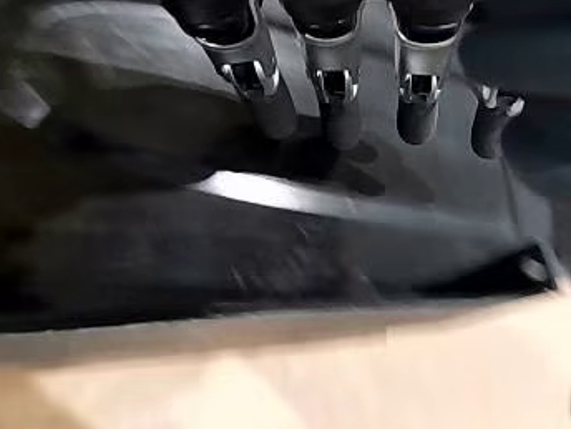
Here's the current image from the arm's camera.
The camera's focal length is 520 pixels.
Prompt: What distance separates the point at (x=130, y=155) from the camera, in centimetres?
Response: I'd say 14.9 cm.

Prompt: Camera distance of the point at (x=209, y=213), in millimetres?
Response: 154 mm from the camera.

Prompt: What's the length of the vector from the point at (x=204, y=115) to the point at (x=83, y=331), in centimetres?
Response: Estimated: 6.7 cm.

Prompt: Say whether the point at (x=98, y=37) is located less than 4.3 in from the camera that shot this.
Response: no

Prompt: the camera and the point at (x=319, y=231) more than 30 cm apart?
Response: no

